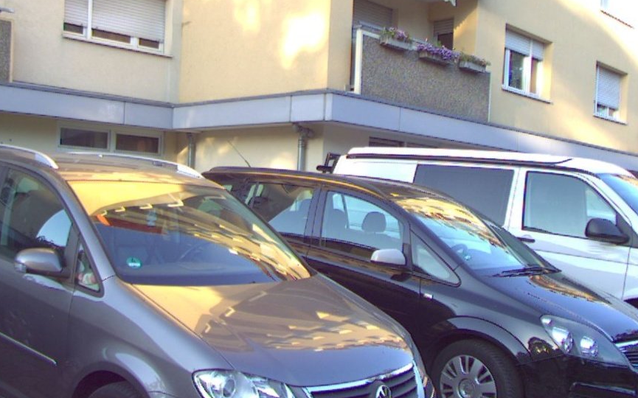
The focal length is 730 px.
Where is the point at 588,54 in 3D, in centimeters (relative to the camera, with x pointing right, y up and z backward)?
(688, 359, -2048)

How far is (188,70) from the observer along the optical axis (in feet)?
48.6

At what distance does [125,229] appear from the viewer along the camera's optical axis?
181 inches

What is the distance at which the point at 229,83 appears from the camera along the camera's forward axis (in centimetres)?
1403

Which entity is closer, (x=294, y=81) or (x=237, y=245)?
(x=237, y=245)

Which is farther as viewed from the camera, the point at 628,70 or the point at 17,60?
the point at 628,70

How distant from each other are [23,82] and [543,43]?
12689mm

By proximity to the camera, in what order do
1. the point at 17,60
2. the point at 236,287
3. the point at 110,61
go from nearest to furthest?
the point at 236,287 → the point at 17,60 → the point at 110,61

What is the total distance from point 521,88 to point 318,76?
6895 mm

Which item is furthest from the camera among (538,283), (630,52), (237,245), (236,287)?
(630,52)

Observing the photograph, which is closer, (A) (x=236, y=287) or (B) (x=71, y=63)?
(A) (x=236, y=287)

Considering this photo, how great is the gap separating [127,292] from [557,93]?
1741cm

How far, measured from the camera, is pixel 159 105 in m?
13.8

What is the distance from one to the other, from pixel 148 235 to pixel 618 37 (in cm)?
1980

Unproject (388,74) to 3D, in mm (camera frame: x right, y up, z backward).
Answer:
(1150, 2096, -13181)

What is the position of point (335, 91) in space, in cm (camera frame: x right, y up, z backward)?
(21, 161, -1157)

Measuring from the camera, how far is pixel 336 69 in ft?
41.4

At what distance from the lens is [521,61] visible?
18.8 metres

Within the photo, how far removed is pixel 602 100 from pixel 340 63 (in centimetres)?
1183

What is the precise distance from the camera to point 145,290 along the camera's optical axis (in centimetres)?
326

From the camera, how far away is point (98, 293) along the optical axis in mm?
3403

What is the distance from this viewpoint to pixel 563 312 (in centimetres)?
495

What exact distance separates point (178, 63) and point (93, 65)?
79.0 inches
